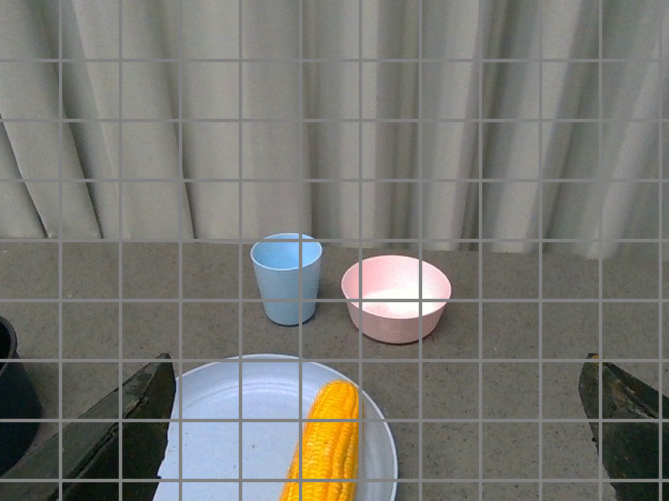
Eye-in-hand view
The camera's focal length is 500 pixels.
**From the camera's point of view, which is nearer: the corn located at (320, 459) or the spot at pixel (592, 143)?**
corn located at (320, 459)

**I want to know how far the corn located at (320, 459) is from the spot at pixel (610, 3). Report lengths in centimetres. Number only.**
58.7

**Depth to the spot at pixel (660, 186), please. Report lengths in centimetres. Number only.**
66.1

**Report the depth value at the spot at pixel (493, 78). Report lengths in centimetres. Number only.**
61.8

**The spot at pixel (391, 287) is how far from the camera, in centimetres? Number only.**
60.1

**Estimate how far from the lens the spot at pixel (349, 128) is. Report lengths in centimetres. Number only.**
63.6

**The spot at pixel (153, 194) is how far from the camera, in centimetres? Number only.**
68.7

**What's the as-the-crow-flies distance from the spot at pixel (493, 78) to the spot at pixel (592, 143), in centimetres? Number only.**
16.3

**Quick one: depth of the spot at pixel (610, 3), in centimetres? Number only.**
57.0

